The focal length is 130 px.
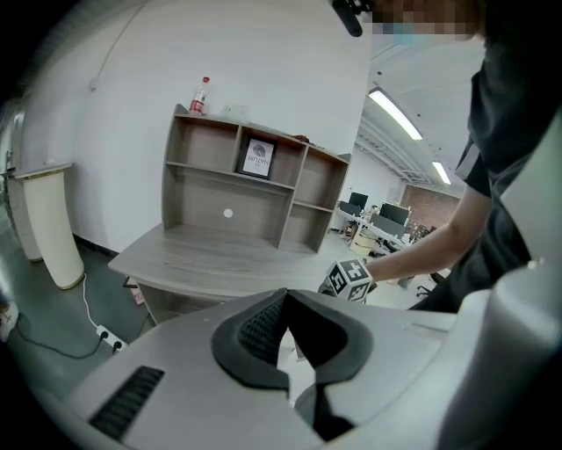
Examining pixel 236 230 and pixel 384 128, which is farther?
pixel 384 128

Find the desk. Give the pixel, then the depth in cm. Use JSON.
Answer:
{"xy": [219, 254], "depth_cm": 54.5}

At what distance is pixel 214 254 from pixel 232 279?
0.168m

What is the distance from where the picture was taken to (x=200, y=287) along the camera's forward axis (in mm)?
364

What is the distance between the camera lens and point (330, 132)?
67.7 cm

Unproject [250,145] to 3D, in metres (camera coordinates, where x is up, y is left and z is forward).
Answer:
(0.406, 0.166, 0.613)

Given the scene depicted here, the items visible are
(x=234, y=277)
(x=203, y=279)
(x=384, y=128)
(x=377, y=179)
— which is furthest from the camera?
(x=377, y=179)

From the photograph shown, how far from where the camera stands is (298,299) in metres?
0.089

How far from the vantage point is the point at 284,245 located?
79.5 cm

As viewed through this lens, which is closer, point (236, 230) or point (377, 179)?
point (236, 230)

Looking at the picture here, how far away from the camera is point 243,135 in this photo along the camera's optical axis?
57.0cm

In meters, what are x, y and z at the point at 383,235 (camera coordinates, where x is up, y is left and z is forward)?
(-0.191, -1.798, 2.052)

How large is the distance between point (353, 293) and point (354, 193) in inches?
133.41

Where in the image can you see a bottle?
(200, 94)

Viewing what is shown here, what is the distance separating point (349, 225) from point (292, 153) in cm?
312.6

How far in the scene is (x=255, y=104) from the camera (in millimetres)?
550

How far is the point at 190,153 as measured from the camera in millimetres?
568

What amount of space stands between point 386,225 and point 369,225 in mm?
364

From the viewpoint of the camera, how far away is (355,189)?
3.442m
